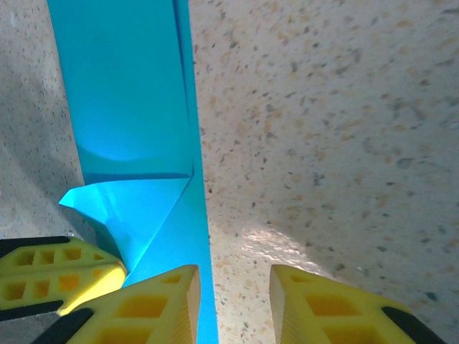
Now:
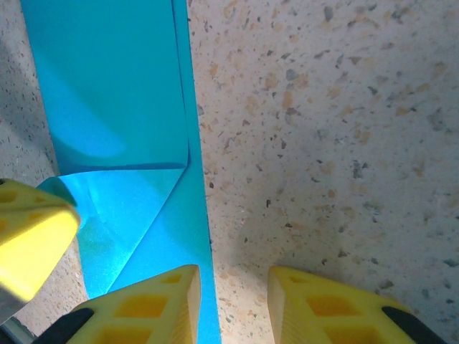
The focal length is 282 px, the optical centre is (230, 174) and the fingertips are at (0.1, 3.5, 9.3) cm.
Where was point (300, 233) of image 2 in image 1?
[277, 229]
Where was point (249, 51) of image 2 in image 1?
[239, 89]
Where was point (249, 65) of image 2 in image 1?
[239, 99]
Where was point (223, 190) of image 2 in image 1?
[219, 194]
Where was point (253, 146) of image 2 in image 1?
[242, 160]
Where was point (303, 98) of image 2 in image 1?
[278, 126]
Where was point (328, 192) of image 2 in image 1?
[297, 196]
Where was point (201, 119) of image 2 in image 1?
[203, 138]
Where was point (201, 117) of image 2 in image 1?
[203, 137]
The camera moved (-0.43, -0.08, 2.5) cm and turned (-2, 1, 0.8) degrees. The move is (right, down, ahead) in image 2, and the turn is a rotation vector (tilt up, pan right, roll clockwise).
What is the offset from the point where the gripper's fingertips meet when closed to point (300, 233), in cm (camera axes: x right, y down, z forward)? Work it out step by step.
In image 1: (277, 229)
Lens distortion: small
Without the rotation = (277, 229) rotated by (2, -1, -0.8) degrees = (272, 218)
Shift in x = 272 - 300 = -28 px
Pixels from centre = 272 - 230 = 42 px
Depth = (focal length * move right - pixels from centre * move ahead) / shift = (282 * (-0.43) - 42 * 2.5) / (-28) = (-121.26 - 105) / (-28) = -226.26 / (-28) = 8.1 cm
Right of the camera = (x - centre x) * depth / focal length = (300 - 230) * 8.1 / 282 = 2.0 cm
Down from the camera = (y - centre y) * depth / focal length = (233 - 174) * 8.1 / 282 = 1.7 cm
From the fingertips = (right, down, depth) - fingertips = (2.0, 1.7, 8.1) - (0.1, 3.5, 9.3) = (1.9, -1.8, -1.2) cm
Would closing now pinch that exact spot? no
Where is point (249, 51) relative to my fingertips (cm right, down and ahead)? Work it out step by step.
In image 1: (239, 89)
Lens distortion: small
Without the rotation = (239, 89) rotated by (2, -1, -0.8) degrees = (233, 78)
Shift in y = 78 - 51 = 27 px
Pixels from centre = 78 - 174 = -96 px
Depth = (focal length * move down - pixels from centre * move ahead) / shift = (282 * (-0.08) - (-96) * 2.5) / 27 = (-22.56 - (-240)) / 27 = 217.44 / 27 = 8.1 cm
Right of the camera = (x - centre x) * depth / focal length = (249 - 230) * 8.1 / 282 = 0.5 cm
Down from the camera = (y - centre y) * depth / focal length = (51 - 174) * 8.1 / 282 = -3.5 cm
From the fingertips = (right, down, depth) - fingertips = (0.5, -3.5, 8.1) - (0.1, 3.5, 9.3) = (0.4, -7.0, -1.2) cm
Would closing now pinch that exact spot? no
